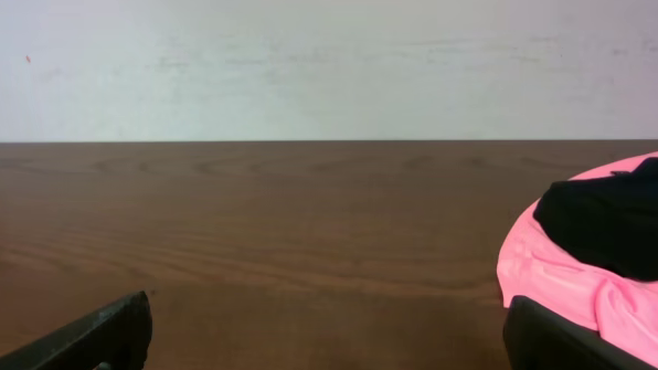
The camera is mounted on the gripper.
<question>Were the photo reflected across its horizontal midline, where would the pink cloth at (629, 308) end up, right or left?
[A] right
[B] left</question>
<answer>A</answer>
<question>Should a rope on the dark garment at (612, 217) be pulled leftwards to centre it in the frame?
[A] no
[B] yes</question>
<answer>B</answer>
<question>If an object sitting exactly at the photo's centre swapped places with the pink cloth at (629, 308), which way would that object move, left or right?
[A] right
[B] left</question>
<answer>A</answer>
